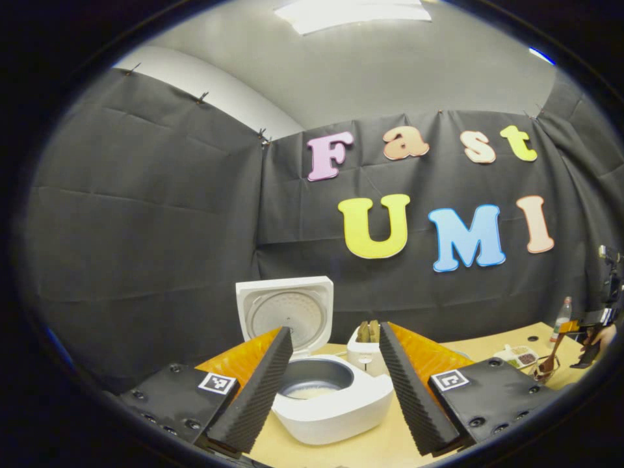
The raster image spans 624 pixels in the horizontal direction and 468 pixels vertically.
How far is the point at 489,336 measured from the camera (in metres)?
0.55

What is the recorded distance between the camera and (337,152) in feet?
3.83

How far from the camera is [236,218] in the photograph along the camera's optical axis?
3.841 ft

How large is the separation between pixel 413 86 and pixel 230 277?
2.92 m

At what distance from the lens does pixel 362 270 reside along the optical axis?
95.1 cm

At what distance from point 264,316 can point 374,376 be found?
38.7 centimetres

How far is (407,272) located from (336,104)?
2.77 meters

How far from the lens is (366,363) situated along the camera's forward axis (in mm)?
471

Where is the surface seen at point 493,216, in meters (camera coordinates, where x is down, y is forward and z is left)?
(-0.099, 0.684, -0.834)

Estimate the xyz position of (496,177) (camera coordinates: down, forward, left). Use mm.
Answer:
(-333, 692, -910)

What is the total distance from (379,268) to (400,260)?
10.5 cm

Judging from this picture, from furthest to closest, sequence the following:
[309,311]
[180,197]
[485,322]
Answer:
[180,197], [485,322], [309,311]

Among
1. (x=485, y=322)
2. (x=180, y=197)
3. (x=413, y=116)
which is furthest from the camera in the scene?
(x=413, y=116)

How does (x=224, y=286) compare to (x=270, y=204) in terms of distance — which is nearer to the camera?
(x=224, y=286)

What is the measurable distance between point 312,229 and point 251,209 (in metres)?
0.46

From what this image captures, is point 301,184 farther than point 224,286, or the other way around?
point 301,184

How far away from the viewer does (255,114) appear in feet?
6.97

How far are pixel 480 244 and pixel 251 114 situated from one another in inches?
104.30

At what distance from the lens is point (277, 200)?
1.28 meters

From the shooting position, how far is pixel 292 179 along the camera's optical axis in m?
1.27

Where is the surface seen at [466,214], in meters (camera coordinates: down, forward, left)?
(-0.104, 0.761, -0.707)

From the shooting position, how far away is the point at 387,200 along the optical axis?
959mm

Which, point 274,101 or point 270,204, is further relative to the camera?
point 274,101
